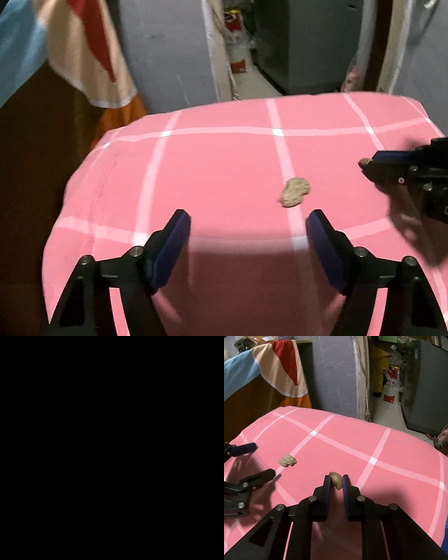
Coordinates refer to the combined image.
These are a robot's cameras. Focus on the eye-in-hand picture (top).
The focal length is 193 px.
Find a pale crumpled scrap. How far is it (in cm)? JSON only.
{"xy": [294, 192], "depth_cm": 13.0}
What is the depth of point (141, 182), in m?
0.13
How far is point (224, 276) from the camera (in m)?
0.10
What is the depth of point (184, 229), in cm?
10.6
